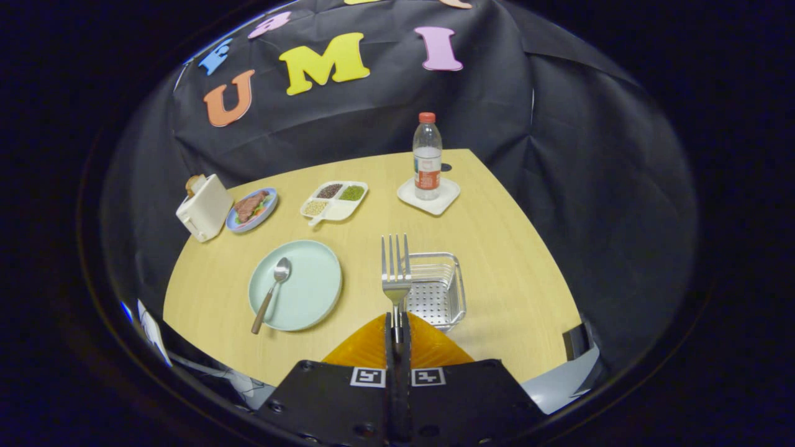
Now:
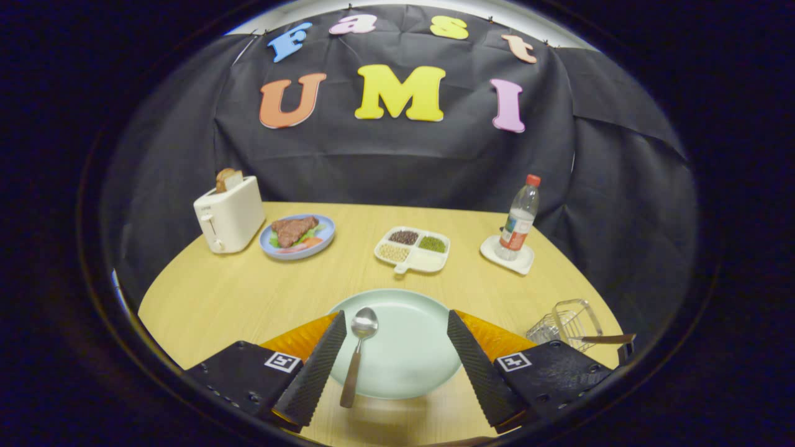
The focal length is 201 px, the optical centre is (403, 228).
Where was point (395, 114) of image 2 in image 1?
[322, 82]
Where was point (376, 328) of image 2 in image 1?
[288, 273]
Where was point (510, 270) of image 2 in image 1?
[422, 210]
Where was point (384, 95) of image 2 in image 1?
[308, 70]
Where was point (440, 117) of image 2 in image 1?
[366, 73]
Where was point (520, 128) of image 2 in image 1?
[457, 66]
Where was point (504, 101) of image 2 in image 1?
[432, 45]
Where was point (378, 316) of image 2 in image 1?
[292, 263]
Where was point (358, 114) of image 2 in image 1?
[289, 92]
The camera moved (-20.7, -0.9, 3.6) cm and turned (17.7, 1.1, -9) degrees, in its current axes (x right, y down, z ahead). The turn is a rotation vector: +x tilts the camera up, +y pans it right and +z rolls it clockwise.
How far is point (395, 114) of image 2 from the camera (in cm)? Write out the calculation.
Match in image 1: (322, 82)
Lens distortion: too large to triangulate
Depth by eye: about 65.2 cm
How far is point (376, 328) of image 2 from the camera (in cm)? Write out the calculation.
Match in image 1: (288, 273)
Lens distortion: too large to triangulate
Depth by eye: about 25.0 cm
